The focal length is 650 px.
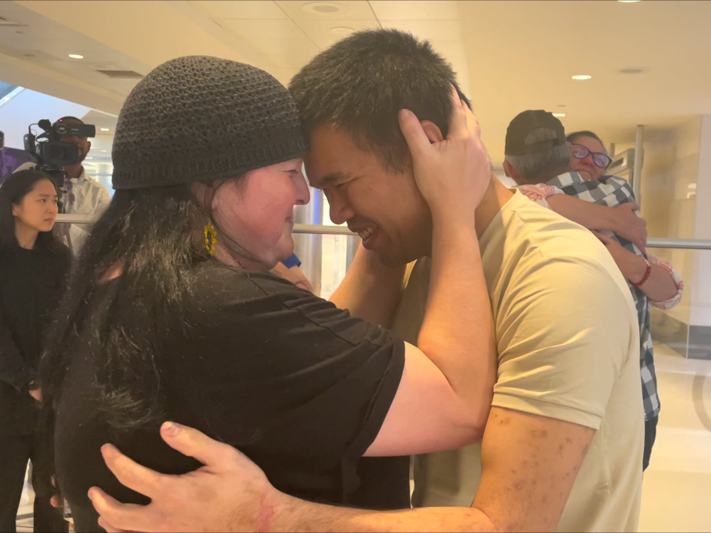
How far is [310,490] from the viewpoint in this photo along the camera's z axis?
79cm

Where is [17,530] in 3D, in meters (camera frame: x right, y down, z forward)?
(-1.41, 1.10, 2.76)

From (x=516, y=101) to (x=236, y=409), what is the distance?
199 inches

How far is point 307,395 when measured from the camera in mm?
705

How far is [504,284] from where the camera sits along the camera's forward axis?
0.87 m

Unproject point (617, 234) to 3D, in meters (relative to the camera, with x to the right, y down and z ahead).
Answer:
(0.82, -0.10, 2.00)

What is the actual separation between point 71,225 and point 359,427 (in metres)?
2.37

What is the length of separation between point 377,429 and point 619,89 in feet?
15.4

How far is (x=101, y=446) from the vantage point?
77cm

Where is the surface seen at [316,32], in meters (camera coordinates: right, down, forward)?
(-0.27, -1.60, 4.44)

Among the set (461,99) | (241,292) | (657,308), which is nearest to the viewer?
(241,292)

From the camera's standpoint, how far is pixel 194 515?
758 mm

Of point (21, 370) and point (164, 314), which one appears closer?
point (164, 314)

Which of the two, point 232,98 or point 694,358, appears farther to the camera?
point 694,358

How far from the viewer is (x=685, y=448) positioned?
108 inches

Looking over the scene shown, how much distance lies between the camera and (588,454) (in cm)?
83

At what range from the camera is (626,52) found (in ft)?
13.9

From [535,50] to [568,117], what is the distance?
1085 mm

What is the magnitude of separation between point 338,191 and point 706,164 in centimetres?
473

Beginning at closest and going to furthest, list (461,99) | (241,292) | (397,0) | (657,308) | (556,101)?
(241,292) → (461,99) → (657,308) → (397,0) → (556,101)

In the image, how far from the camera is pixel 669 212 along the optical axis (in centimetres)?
503

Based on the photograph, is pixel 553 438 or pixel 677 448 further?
pixel 677 448

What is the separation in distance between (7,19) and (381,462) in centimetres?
409
